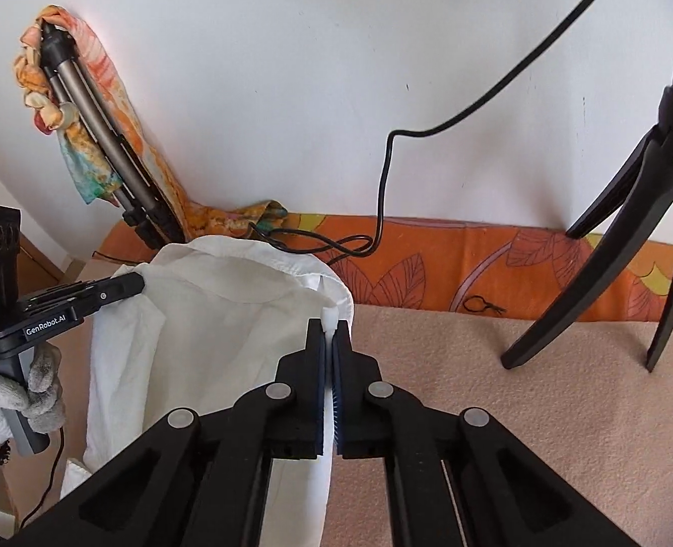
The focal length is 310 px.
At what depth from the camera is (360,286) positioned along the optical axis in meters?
0.24

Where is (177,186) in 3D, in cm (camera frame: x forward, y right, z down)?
(28.9, -16.8, -9.0)

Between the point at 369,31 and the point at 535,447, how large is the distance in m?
0.27

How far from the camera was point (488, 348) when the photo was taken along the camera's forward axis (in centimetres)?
18.2

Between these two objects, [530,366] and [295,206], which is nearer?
[530,366]

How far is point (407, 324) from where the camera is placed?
209mm

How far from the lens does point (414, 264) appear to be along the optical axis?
237 mm

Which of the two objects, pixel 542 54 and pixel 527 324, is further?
pixel 527 324

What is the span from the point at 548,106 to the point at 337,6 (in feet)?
0.47

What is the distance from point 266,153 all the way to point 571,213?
272mm

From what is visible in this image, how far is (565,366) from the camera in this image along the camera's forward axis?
0.16 meters

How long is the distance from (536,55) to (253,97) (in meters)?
0.21

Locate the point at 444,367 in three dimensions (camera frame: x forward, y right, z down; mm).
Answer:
(184, 69, 61)

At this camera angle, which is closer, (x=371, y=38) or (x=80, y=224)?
(x=371, y=38)

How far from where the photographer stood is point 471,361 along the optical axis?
181 millimetres

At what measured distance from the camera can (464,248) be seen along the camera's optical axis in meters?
0.23

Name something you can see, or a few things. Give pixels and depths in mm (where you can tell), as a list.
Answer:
- orange patterned sheet (471, 259): 224 mm
- small tripod (622, 259)
- shirt (229, 325)

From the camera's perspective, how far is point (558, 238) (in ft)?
0.68
